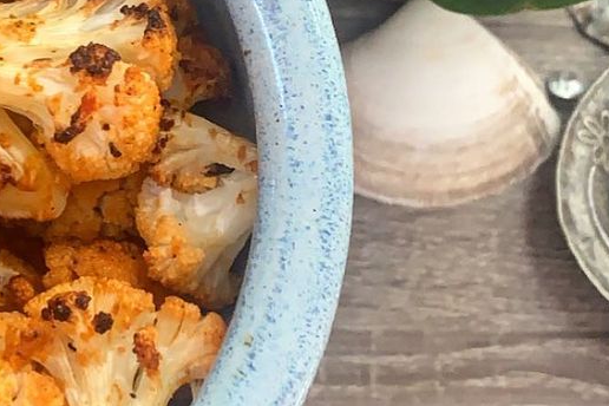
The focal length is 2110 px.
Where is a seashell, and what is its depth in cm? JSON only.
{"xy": [441, 110], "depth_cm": 49.7}
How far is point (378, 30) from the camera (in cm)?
50.5
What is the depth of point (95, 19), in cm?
37.9
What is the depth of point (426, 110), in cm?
49.9
